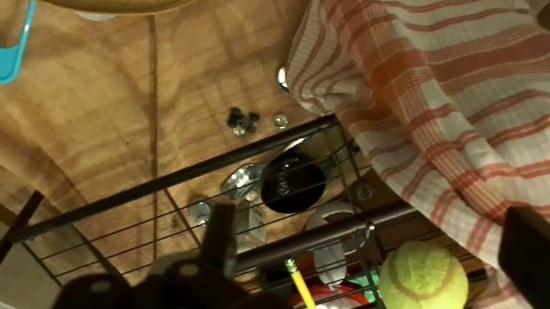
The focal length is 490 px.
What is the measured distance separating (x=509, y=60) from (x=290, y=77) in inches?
10.11

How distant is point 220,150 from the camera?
685 millimetres

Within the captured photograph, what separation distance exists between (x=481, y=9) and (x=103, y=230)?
567mm

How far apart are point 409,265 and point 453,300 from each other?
3.7 cm

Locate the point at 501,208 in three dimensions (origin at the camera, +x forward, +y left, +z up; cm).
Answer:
(31.7, -14.5, -3.5)

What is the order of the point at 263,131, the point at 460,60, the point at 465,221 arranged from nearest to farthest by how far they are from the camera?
1. the point at 465,221
2. the point at 460,60
3. the point at 263,131

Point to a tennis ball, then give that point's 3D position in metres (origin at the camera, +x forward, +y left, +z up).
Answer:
(423, 285), at (0.335, -0.102, -0.090)

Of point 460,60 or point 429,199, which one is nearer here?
point 429,199

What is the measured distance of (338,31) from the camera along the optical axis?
484 mm

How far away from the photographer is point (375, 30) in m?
0.437

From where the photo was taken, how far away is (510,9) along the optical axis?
1.453 ft

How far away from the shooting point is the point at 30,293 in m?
1.853

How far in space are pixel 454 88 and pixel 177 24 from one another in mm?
346

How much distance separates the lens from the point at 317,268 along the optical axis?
0.705 metres

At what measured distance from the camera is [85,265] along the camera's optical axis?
0.743m

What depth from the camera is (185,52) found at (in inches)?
24.08

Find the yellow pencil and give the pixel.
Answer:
[305,289]

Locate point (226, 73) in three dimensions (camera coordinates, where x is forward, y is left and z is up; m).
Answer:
(0.629, 0.062, 0.103)
